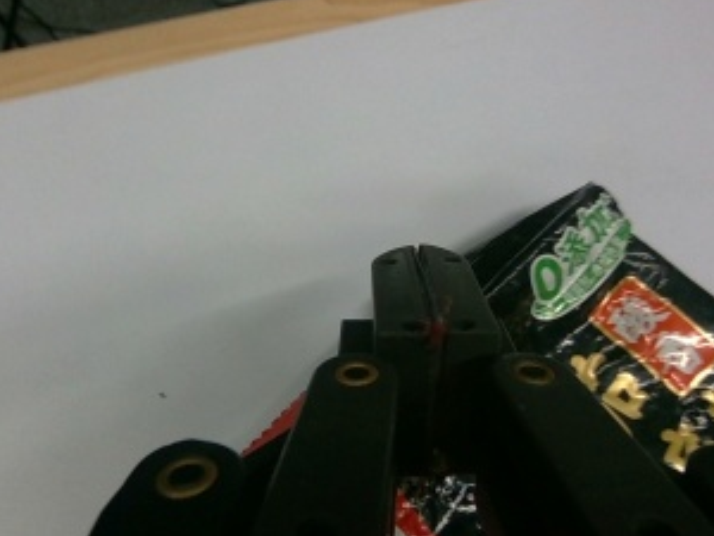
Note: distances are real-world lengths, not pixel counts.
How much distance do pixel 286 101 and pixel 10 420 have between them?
137mm

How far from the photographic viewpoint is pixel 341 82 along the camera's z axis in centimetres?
20.3

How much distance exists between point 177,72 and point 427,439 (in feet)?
0.594

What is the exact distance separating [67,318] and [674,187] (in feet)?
0.683

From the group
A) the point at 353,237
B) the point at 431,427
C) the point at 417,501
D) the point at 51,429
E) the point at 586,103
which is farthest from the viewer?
the point at 586,103

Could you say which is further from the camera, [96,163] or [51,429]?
[96,163]

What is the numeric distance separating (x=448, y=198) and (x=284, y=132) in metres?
0.065

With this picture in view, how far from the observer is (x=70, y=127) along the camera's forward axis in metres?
0.189

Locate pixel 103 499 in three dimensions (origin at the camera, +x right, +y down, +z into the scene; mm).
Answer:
(-66, 60, 133)

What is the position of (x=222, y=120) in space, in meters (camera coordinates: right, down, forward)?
(-0.050, -0.055, 0.193)

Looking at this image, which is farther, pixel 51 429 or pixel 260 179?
pixel 260 179

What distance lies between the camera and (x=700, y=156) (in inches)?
7.51

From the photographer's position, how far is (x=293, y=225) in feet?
0.567

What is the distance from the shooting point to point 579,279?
0.457 ft

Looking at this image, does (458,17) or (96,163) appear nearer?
(96,163)

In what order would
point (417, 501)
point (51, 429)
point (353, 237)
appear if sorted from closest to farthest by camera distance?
1. point (417, 501)
2. point (51, 429)
3. point (353, 237)

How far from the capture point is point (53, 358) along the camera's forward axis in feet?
0.493

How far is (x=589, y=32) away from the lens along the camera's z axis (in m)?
0.221

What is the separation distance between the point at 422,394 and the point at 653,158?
0.163 metres

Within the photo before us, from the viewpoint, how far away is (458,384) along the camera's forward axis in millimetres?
76

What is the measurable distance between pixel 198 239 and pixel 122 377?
0.159 ft

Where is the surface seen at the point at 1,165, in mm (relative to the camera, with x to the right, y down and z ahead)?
(-123, -36, 181)

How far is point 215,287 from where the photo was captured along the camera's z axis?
162 millimetres
